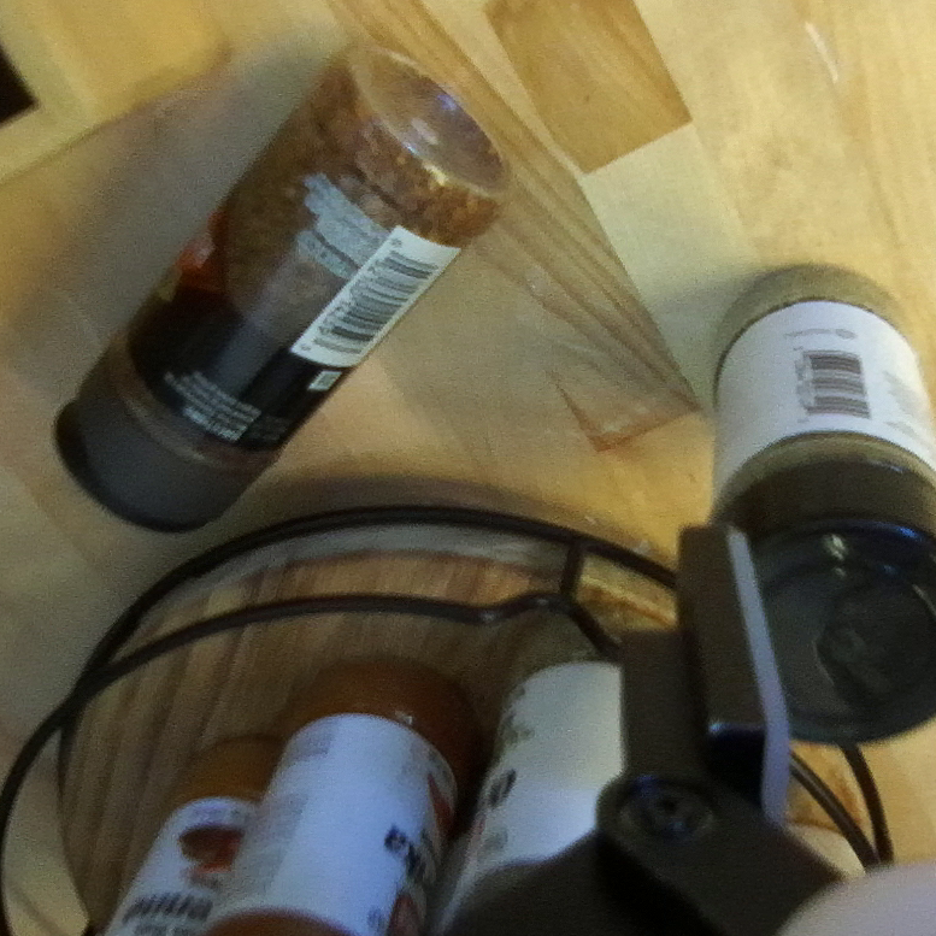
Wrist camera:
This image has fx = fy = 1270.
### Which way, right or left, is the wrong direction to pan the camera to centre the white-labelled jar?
Left

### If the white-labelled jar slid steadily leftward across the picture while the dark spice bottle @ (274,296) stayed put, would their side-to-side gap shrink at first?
Yes

